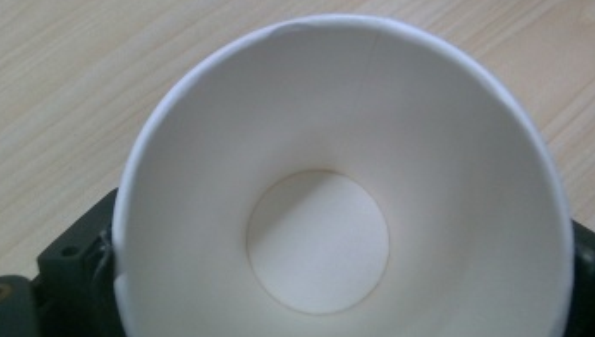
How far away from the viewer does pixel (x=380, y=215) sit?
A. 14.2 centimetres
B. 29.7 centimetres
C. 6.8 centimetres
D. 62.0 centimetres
A. 14.2 centimetres

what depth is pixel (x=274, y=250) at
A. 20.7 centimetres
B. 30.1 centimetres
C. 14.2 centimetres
C. 14.2 centimetres

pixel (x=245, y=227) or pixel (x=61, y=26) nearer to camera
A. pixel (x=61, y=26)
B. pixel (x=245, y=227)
B. pixel (x=245, y=227)

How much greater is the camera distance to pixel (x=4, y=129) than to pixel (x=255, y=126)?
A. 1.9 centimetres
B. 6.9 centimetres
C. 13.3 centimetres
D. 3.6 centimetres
B. 6.9 centimetres

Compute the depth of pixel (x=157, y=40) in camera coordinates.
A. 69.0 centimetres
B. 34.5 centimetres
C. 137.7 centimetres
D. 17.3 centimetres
D. 17.3 centimetres

